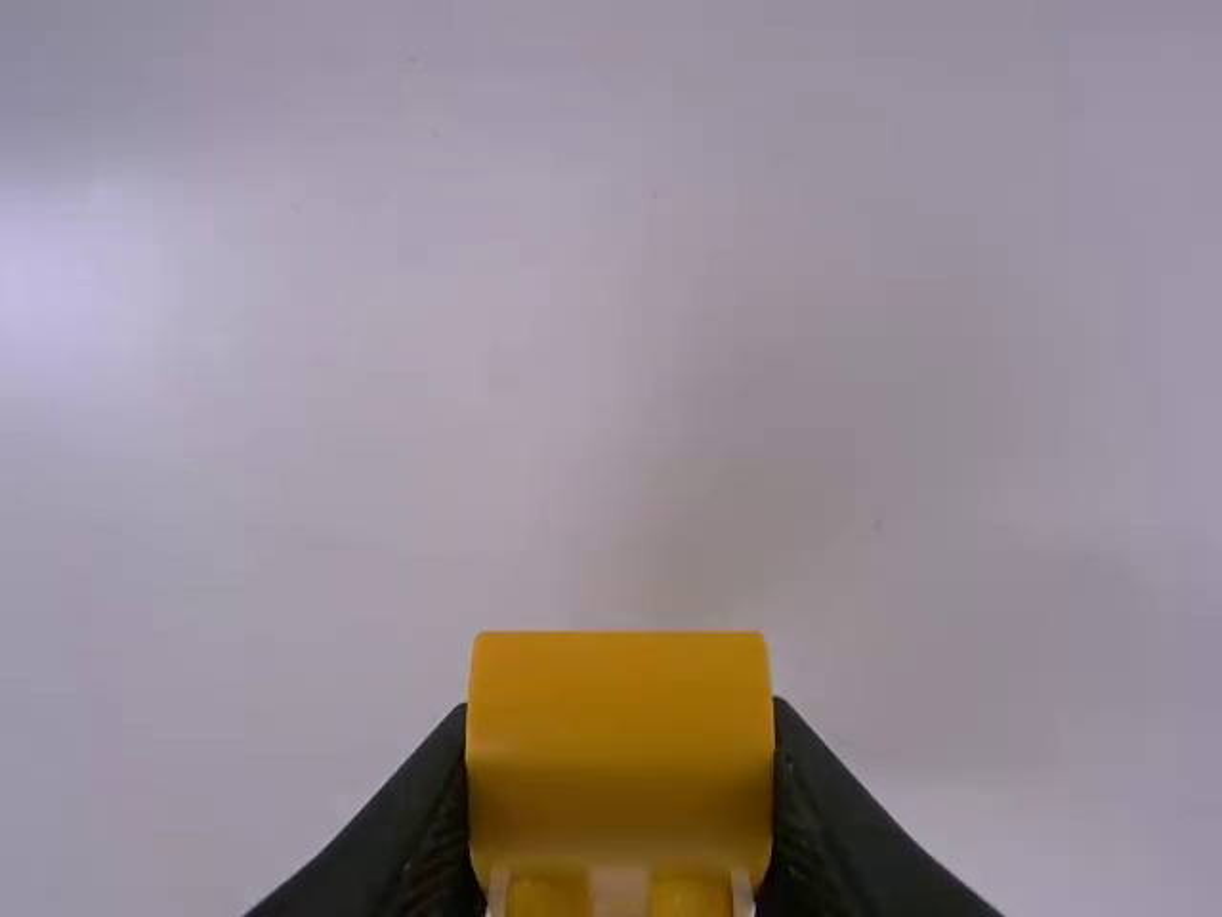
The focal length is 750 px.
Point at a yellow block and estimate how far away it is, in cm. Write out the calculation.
Location: (621, 746)
Opposite edges: (619, 633), (619, 866)
Apparent size = 866 − 633 = 233 px
Actual size ≈ 2.5 cm
Depth = focal length × actual size / apparent size = 750 × 2.5 / 233 = 8.0 cm
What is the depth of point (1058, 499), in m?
0.148
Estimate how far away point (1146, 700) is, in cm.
15.3
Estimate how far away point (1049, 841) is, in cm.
16.1
